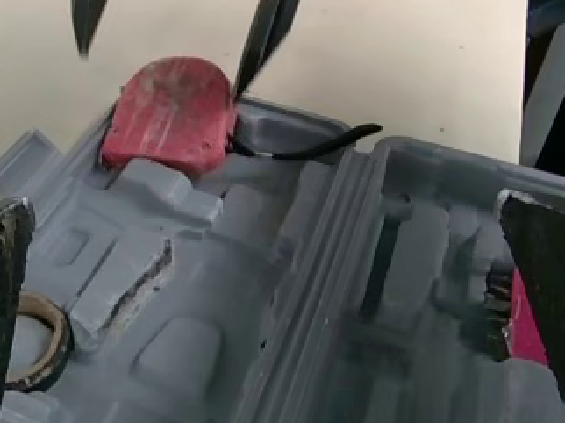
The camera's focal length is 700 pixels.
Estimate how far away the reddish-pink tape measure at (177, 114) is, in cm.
33.8
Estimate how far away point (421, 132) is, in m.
0.371
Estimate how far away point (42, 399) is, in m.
0.230
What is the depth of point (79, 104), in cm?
37.8
